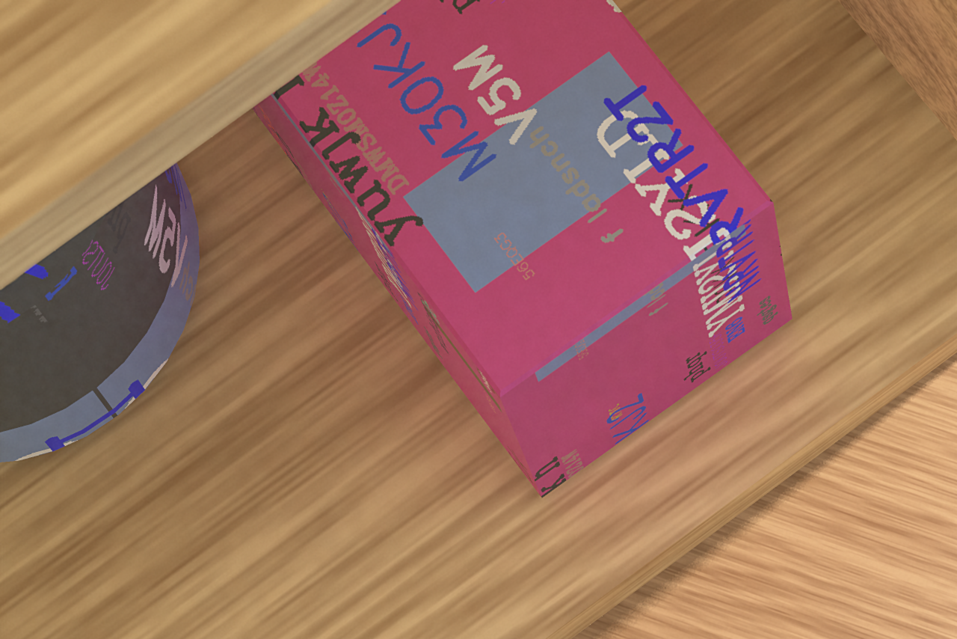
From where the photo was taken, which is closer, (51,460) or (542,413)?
(542,413)

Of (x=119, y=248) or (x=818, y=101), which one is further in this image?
(x=818, y=101)

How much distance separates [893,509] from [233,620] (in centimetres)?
13.8

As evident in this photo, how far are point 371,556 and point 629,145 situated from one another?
112 millimetres

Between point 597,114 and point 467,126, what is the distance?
0.082 ft

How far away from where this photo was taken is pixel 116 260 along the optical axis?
2.502 ft

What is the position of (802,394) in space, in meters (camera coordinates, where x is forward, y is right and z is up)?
(0.802, 0.067, -0.015)

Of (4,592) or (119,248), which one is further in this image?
(4,592)

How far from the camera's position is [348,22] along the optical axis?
0.50 meters

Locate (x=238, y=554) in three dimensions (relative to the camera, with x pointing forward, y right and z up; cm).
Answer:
(80.6, -5.0, -4.9)

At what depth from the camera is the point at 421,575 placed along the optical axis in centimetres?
80.0

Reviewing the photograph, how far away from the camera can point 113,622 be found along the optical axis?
0.81 m

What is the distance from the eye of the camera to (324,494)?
0.81 meters

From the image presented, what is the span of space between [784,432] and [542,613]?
0.06 metres

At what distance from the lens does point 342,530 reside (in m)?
0.81

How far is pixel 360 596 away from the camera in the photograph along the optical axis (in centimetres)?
80.0

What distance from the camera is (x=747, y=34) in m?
0.83

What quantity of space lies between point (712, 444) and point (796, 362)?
25 millimetres

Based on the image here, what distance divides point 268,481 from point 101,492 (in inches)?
1.40

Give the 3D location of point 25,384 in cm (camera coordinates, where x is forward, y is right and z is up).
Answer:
(77.4, -9.0, -1.3)

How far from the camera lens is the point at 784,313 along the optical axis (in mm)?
800
